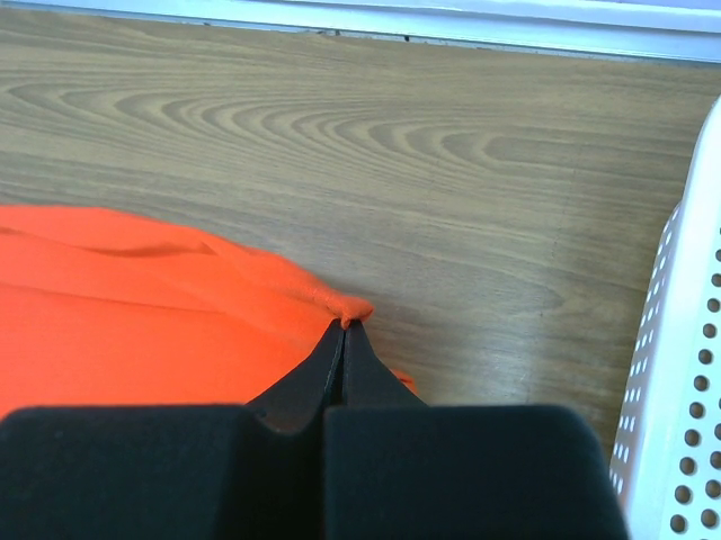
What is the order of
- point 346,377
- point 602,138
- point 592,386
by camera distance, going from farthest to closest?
point 602,138 → point 592,386 → point 346,377

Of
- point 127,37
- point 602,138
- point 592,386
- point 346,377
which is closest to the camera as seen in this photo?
point 346,377

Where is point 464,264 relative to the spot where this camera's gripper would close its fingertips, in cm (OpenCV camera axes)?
(5.7, -2.3, 7.7)

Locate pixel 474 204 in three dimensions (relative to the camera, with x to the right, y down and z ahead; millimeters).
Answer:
(58, -36, 232)

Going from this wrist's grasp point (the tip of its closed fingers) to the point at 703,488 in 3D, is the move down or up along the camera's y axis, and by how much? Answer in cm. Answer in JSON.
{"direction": "down", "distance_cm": 7.1}

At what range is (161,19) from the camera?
0.977 feet

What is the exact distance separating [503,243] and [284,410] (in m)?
0.175

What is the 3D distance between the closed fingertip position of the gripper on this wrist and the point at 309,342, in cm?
8.3

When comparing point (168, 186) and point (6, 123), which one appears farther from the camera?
point (6, 123)

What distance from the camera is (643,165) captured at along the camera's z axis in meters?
0.222

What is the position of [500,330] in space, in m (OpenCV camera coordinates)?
(0.067, 0.028, 0.217)

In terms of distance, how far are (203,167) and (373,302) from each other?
0.133 meters

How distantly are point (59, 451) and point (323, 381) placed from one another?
64 mm

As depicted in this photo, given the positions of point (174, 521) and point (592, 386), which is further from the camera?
point (592, 386)

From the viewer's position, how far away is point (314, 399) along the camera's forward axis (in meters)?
0.083

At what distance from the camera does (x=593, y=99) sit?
234mm

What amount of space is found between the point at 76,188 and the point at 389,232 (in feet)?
0.664

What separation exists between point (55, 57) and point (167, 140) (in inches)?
4.65

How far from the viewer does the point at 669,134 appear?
0.731ft

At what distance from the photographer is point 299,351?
228mm

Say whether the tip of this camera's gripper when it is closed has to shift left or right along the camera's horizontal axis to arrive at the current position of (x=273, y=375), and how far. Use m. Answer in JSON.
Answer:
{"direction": "left", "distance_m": 0.041}

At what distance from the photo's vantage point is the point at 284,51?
274mm

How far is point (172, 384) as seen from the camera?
23.7 cm

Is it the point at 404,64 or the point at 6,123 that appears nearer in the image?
the point at 404,64

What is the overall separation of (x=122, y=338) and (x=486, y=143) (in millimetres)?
228

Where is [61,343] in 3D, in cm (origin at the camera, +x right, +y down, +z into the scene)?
(-17.4, 4.1, 25.5)

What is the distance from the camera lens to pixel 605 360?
0.206 meters
